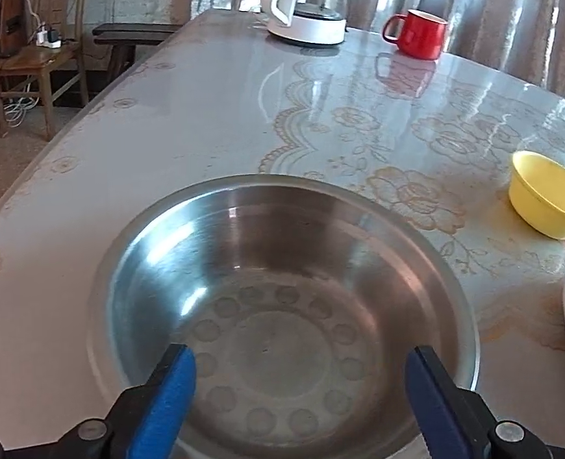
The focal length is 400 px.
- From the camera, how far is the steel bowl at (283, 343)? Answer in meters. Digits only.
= 0.212
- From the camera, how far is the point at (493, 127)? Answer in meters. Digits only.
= 0.504
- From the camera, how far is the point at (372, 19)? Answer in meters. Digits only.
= 1.611
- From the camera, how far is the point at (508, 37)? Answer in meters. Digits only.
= 1.471
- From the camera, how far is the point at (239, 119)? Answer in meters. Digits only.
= 0.394
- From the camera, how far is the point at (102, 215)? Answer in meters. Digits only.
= 0.268
